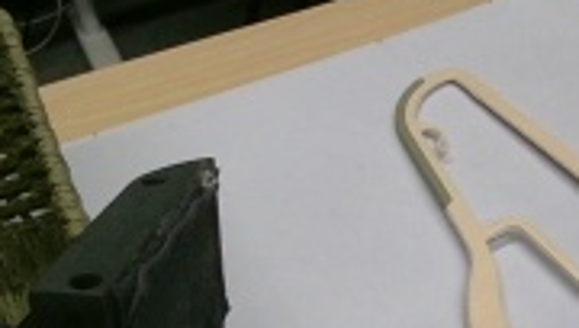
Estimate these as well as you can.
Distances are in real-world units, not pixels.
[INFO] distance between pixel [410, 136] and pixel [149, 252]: 33 centimeters
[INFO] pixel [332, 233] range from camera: 35 centimeters
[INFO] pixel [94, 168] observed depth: 41 centimeters
